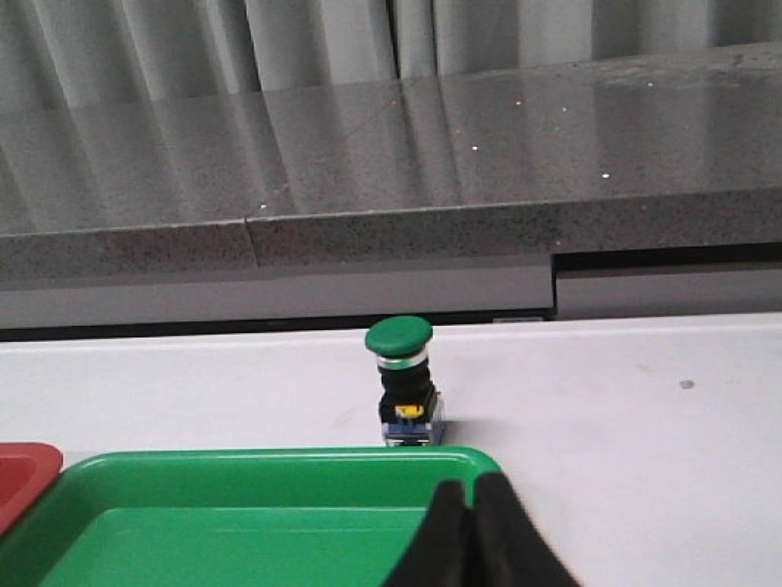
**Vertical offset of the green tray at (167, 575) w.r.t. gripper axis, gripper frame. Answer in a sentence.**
Nudge it 0.168 meters down.

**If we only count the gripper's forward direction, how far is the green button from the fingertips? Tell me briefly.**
0.272 meters forward.

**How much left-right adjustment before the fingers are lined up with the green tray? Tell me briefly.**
Should be 0.152 meters to the left.

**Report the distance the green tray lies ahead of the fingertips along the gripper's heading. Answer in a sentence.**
That'd be 0.198 meters.

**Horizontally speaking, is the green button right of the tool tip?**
no

